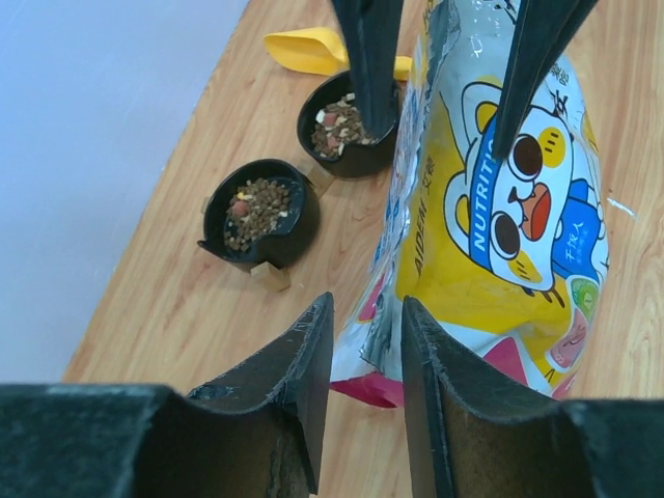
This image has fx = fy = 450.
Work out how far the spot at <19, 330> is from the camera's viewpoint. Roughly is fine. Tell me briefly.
55 centimetres.
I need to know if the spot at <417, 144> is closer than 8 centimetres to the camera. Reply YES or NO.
NO
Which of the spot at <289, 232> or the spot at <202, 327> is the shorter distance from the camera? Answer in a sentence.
It looks like the spot at <289, 232> is nearer.
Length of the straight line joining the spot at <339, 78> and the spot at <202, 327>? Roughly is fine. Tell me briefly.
33 centimetres or so.
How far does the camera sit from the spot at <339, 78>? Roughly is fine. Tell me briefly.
Looks like 53 centimetres.
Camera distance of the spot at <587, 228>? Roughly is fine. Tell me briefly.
Depth: 26 centimetres.
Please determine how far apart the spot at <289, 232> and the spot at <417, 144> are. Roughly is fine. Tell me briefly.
~31 centimetres
